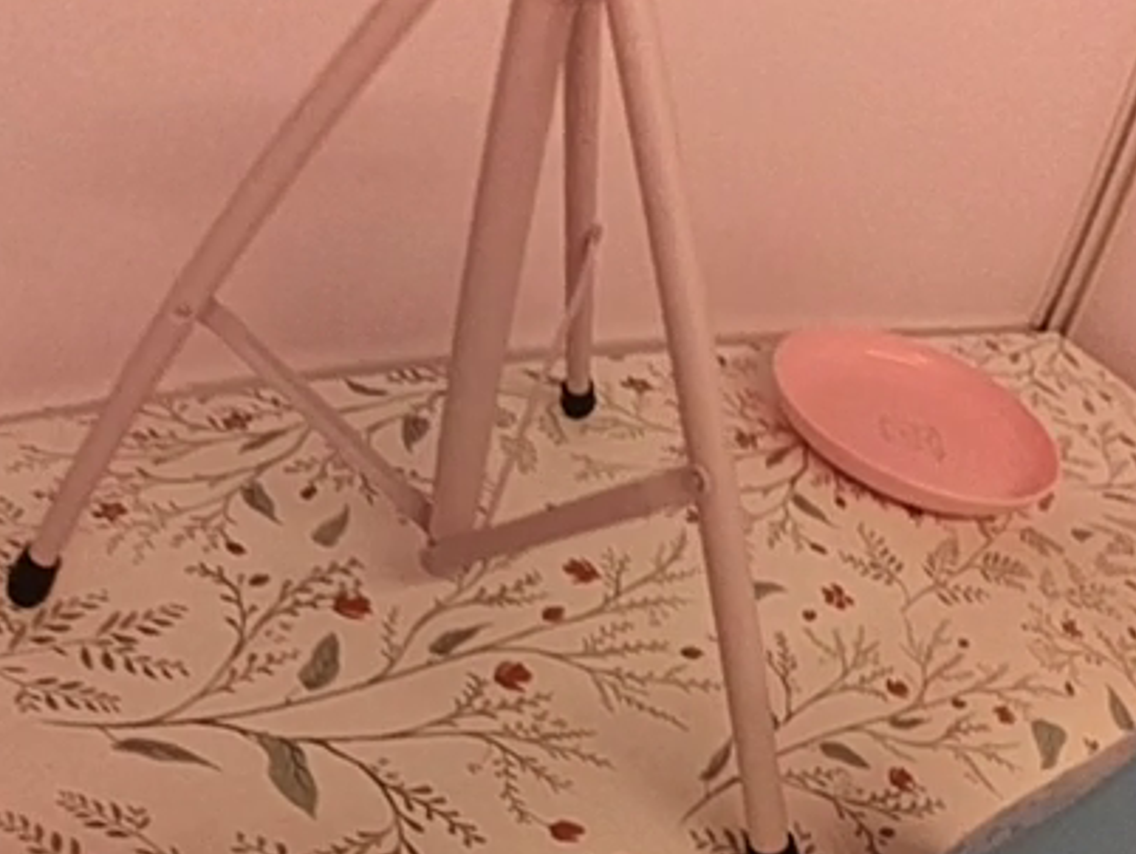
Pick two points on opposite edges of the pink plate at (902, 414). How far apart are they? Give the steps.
Actual size ~ 19.3 cm
Edges: (775, 354), (1048, 490)
Size in the image = sqrt((1048 - 775)**2 + (490 - 354)**2) = 305 px
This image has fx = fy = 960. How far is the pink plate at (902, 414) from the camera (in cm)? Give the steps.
Depth = focal length * actual size / size in the image = 960 * 19.3 / 305 = 60.7 cm
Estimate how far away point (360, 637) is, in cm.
37.9
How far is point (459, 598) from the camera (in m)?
0.41
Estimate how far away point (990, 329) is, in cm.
84.3
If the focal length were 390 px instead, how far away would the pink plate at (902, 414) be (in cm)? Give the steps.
Depth = focal length * actual size / size in the image = 390 * 19.3 / 305 = 24.7 cm
